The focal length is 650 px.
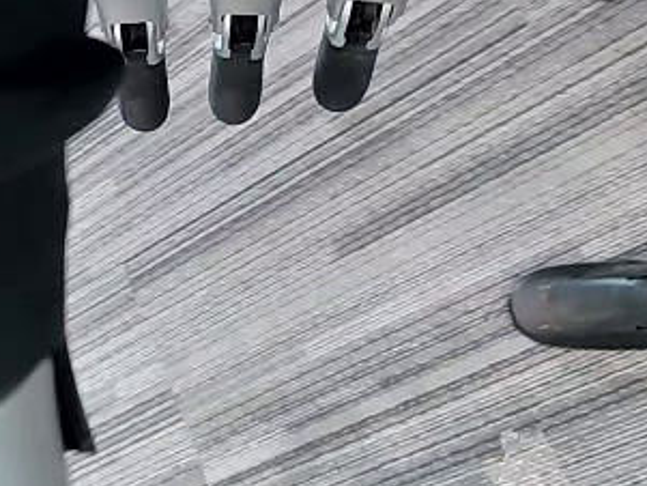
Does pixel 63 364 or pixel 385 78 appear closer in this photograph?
pixel 63 364

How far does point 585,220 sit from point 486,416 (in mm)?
180

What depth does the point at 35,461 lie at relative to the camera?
0.069 meters

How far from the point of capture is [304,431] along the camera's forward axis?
2.098ft

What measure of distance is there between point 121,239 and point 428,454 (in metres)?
0.362

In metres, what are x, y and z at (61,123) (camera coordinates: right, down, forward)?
(-0.024, -0.011, 0.057)

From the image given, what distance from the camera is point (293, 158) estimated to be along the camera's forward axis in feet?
2.105

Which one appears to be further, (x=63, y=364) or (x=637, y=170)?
(x=637, y=170)

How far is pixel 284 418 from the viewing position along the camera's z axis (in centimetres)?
64.3

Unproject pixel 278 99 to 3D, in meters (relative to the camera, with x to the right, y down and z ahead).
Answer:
(-0.044, -0.143, 0.646)

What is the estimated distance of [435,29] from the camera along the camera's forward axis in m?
0.607

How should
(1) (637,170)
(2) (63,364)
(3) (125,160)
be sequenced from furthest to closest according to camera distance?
(3) (125,160) → (1) (637,170) → (2) (63,364)

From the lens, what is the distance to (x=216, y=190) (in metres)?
0.663

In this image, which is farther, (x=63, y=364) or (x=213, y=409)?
(x=213, y=409)

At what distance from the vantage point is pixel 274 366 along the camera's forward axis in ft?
2.117

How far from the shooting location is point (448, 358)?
23.96 inches

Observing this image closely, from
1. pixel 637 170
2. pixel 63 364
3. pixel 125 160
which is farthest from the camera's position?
pixel 125 160

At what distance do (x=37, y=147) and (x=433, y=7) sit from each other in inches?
23.77

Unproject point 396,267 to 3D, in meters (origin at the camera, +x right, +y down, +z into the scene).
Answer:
(0.063, 0.021, 0.618)

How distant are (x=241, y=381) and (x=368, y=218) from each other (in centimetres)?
20.2

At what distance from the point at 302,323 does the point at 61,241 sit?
57.9cm

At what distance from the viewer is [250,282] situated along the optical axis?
651 mm

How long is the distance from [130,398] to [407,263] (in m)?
0.321
